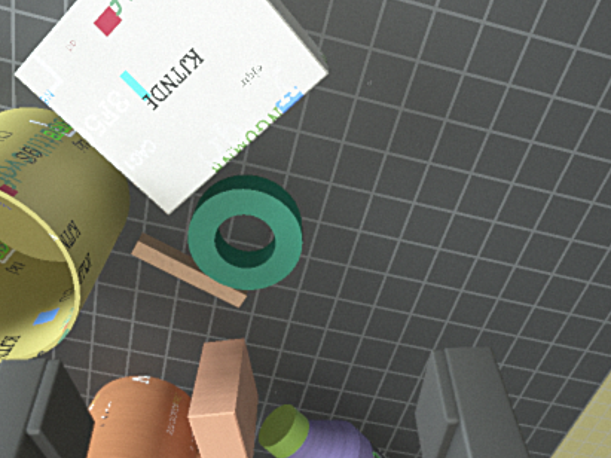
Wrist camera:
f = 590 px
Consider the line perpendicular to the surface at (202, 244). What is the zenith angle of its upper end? 0 degrees.
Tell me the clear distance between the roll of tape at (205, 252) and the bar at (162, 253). 0.2 inches.
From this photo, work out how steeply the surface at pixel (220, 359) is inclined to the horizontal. 90 degrees.
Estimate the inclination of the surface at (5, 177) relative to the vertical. 1 degree.
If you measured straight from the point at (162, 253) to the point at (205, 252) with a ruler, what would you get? 1.1 inches.
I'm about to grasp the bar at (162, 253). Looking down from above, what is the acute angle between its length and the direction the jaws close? 33 degrees.
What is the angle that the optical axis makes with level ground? 63 degrees.
